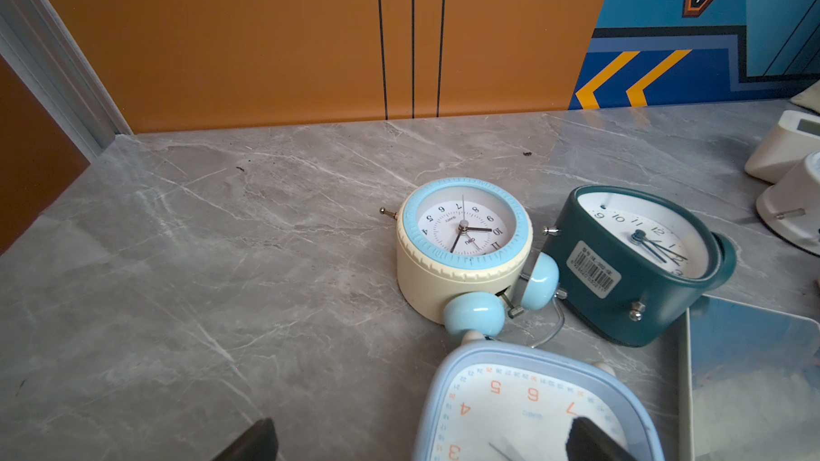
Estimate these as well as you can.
Which way, right or left in the camera's view, would the cream twin-bell clock near column 462, row 251 move if kicked on the side turned away from the dark-green clock near column 628, row 270? -> right
From the camera's view, does putting your hand on the left side of the cream twin-bell clock near column 462, row 251 and pushing move the cream twin-bell clock near column 462, row 251 toward the dark-green clock near column 628, row 270? -> yes
